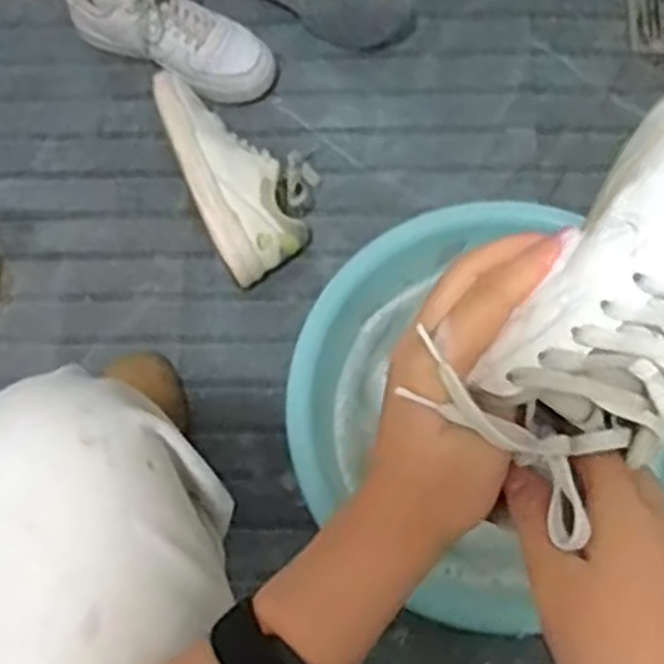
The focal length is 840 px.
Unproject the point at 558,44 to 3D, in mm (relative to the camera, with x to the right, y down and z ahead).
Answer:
(246, -311, 932)

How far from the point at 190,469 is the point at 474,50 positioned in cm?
65.5

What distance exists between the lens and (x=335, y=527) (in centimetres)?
36.4

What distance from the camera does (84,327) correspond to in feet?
2.820

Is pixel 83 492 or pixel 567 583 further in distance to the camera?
pixel 83 492

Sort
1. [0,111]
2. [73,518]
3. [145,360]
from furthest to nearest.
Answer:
[0,111] > [145,360] > [73,518]

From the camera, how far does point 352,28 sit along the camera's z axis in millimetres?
916

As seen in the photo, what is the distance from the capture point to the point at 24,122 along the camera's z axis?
0.931 meters

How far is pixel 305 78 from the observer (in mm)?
924

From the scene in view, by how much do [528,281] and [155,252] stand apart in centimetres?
62.5

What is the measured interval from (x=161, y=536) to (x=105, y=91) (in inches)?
26.26

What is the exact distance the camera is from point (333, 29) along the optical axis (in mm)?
919

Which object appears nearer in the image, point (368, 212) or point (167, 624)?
point (167, 624)

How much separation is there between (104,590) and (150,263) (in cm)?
56.3

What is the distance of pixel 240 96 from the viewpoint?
89.6cm

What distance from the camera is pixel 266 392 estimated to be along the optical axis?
83.8 centimetres

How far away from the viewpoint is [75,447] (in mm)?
380

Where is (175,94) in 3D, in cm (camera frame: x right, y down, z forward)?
(-15.3, -23.1, 84.2)

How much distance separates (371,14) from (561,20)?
0.210m

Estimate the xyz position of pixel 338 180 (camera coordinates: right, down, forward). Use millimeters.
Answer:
(7, -157, 892)

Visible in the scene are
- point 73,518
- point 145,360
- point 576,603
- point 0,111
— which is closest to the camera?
point 576,603

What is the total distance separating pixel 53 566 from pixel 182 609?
0.062 m

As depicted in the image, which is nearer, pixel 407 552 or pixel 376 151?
pixel 407 552
